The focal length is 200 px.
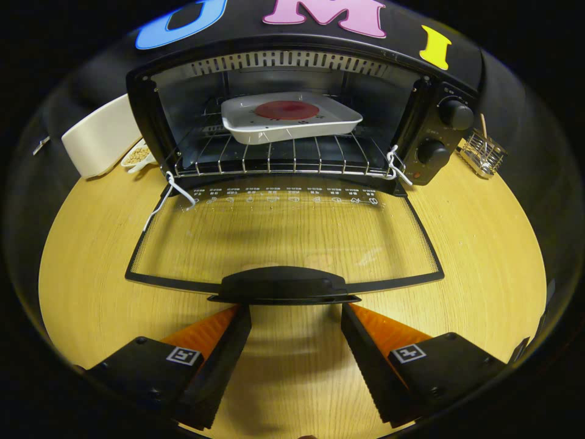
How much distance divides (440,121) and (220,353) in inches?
10.67

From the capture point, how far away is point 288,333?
0.146 m

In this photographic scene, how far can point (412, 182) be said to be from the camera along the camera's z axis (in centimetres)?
22.3

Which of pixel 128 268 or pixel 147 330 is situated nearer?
pixel 147 330

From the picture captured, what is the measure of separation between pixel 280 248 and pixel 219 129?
216 mm

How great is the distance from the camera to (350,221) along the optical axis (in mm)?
220

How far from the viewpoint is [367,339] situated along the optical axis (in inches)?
3.47

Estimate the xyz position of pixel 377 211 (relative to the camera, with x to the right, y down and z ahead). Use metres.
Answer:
(0.104, -0.012, 0.230)

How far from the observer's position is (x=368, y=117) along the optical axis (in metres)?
0.229

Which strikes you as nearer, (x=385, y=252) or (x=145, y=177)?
(x=385, y=252)

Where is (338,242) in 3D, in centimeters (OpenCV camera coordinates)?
(4.8, 2.7, 20.3)

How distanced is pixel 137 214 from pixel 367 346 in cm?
31.1

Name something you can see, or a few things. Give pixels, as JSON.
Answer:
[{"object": "small wire basket", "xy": [481, 152]}, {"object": "black toaster oven", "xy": [445, 79]}, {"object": "white square plate", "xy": [292, 125]}, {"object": "wire rack", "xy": [280, 158]}, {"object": "cream rectangular container", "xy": [100, 137]}]

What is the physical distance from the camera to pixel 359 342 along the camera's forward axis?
9.6cm

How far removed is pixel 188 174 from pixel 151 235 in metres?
0.098

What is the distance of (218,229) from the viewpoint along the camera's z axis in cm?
21.0

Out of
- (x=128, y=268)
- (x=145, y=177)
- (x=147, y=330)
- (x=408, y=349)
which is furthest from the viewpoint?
(x=145, y=177)

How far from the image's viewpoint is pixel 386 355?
0.067 meters
